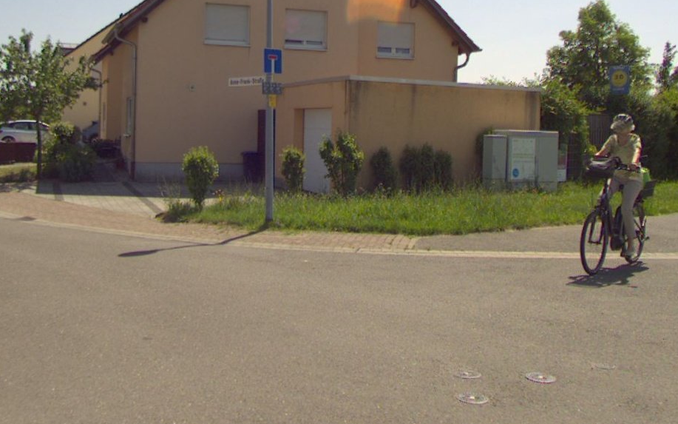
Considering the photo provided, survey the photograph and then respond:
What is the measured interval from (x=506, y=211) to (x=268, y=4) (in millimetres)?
12455

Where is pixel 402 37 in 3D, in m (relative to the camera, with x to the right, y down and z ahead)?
(2.19, -5.87, 25.71)

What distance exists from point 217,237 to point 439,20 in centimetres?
1675

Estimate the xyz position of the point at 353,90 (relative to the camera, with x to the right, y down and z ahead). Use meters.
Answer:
(0.31, -2.54, 16.04)

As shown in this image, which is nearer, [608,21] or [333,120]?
[333,120]

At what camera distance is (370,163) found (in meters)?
16.5

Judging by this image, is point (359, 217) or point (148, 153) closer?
point (359, 217)

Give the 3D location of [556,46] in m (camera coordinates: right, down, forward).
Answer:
(7.27, -5.42, 25.54)

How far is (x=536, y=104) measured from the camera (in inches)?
762

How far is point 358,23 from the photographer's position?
23.6m

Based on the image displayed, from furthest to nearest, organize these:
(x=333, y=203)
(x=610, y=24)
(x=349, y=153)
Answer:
(x=610, y=24) → (x=349, y=153) → (x=333, y=203)

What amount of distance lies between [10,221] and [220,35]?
34.6 feet

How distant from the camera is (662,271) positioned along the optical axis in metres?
9.04

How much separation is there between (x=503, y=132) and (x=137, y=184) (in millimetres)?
9974

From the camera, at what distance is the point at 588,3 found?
2489cm

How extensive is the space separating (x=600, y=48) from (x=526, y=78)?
6041 millimetres

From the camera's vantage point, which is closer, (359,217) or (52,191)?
(359,217)

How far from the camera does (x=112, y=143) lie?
29109 millimetres

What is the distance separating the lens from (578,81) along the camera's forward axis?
2125 centimetres

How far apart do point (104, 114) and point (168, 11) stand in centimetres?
1393

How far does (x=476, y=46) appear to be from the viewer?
1034 inches

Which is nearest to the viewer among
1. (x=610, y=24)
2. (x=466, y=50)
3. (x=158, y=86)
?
(x=158, y=86)

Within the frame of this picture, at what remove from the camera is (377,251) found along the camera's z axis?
1052 cm
